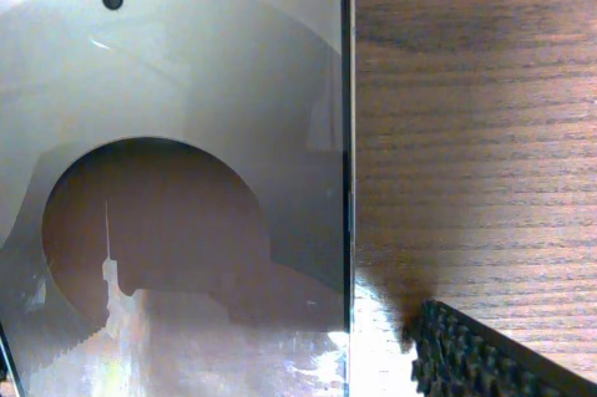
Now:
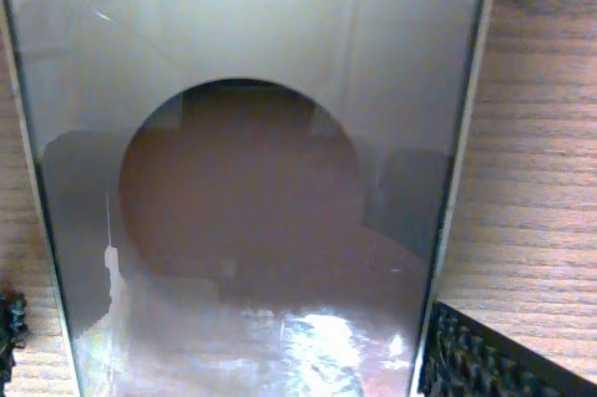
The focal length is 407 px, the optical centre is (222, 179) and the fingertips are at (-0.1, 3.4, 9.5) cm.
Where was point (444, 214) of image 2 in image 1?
[349, 248]
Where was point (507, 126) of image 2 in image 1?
[410, 155]
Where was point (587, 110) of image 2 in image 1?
[483, 134]
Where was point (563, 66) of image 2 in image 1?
[453, 96]
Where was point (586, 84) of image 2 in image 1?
[476, 111]
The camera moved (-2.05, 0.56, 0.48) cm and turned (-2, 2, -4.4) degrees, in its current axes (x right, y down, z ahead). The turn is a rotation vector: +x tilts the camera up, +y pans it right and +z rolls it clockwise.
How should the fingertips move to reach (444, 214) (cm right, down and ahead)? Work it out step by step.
Match in image 1: (349, 248)
Lens distortion: small
With the camera's turn undone = (349, 248) rotated by (2, -2, 4.4) degrees = (328, 242)
Parallax in x = 328 - 444 = -116 px
Pixels from centre = 328 - 222 = 106 px
Depth = (focal length × move right - pixels from centre × move ahead) / parallax = (407 × (-2.05) - 106 × 0.48) / (-116) = (-834.35 - 50.88) / (-116) = -885.23 / (-116) = 7.6 cm
Right of the camera = (x - centre x) × depth / focal length = (444 - 222) × 7.6 / 407 = 4.1 cm
Down from the camera = (y - centre y) × depth / focal length = (214 - 179) × 7.6 / 407 = 0.7 cm
From the fingertips = (right, down, depth) - fingertips = (4.1, 0.7, 7.6) - (-0.1, 3.4, 9.5) = (4.2, -2.7, -1.9) cm
Between the fingers? no
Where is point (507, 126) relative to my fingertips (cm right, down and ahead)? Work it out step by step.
Match in image 1: (410, 155)
Lens distortion: small
With the camera's turn undone = (410, 155) rotated by (2, -2, 4.4) degrees = (395, 155)
Parallax in x = 395 - 507 = -112 px
Pixels from centre = 395 - 222 = 173 px
Depth = (focal length × move right - pixels from centre × move ahead) / parallax = (407 × (-2.05) - 173 × 0.48) / (-112) = (-834.35 - 83.04) / (-112) = -917.39 / (-112) = 8.2 cm
Right of the camera = (x - centre x) × depth / focal length = (507 - 222) × 8.2 / 407 = 5.7 cm
Down from the camera = (y - centre y) × depth / focal length = (126 - 179) × 8.2 / 407 = -1.1 cm
From the fingertips = (right, down, depth) - fingertips = (5.7, -1.1, 8.2) - (-0.1, 3.4, 9.5) = (5.8, -4.5, -1.3) cm
Between the fingers? no
